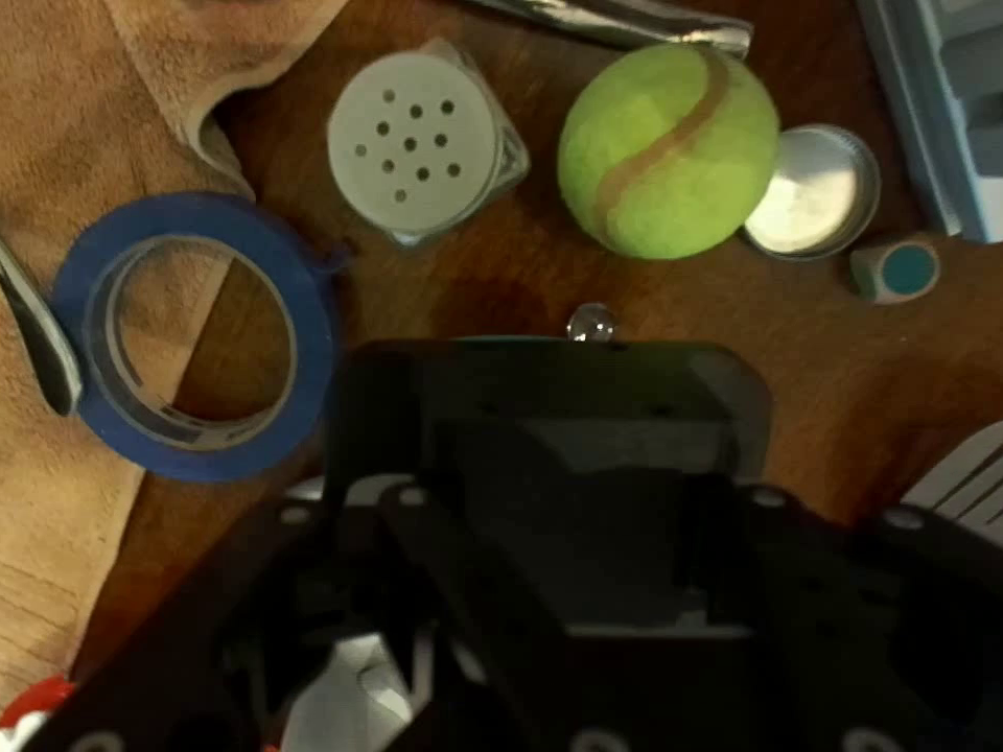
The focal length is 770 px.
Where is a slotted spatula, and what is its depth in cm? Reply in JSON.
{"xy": [1000, 476], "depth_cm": 24.8}
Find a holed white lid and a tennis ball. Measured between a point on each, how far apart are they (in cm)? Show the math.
Holed white lid: at (415, 140), depth ≈ 17.7 cm
Tennis ball: at (670, 150), depth ≈ 20.2 cm
Difference in the image plane ≈ 6.8 cm
Depth difference = 20.2 - 17.7 = 2.5 cm
Straight-line distance = √(difference in the image plane² + depth difference²) = √(6.8² + 2.5²) = 7.2 cm
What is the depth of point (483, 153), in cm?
17.5
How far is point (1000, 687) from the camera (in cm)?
10.1
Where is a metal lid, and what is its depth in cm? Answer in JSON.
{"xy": [812, 193], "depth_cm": 26.0}
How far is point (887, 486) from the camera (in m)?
0.289
